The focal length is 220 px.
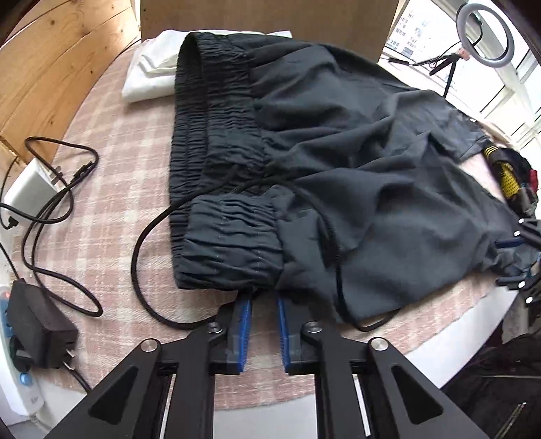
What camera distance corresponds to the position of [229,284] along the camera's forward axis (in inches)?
3.56

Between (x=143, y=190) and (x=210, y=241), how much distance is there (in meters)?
0.10

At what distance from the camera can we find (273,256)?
0.10 m

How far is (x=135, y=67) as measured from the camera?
0.562ft

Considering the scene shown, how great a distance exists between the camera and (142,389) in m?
0.04

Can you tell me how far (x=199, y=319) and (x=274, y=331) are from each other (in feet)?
0.16

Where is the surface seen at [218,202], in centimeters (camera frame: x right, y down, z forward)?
(-2.5, -0.9, 10.2)

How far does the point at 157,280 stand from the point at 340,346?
11.6 cm

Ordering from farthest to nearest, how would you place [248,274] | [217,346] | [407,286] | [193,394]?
[407,286]
[248,274]
[217,346]
[193,394]

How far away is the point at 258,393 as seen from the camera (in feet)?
0.35

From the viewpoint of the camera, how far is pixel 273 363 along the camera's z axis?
11.8cm

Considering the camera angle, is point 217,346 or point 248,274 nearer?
point 217,346

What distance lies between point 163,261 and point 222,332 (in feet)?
0.27

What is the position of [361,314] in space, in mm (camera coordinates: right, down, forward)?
(62, 63, 125)

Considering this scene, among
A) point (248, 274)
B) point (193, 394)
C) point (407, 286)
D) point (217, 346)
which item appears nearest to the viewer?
point (193, 394)

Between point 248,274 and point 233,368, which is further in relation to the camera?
point 248,274

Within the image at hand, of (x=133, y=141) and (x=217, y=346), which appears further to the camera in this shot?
(x=133, y=141)

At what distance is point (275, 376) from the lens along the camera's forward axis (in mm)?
115

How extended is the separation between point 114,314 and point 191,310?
58 millimetres

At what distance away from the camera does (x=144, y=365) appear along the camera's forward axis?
0.05m

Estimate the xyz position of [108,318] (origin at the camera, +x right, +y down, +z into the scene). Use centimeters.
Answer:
(-11.2, 6.7, 10.4)

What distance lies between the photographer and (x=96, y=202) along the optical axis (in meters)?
0.14

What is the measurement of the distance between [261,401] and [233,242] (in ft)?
0.37
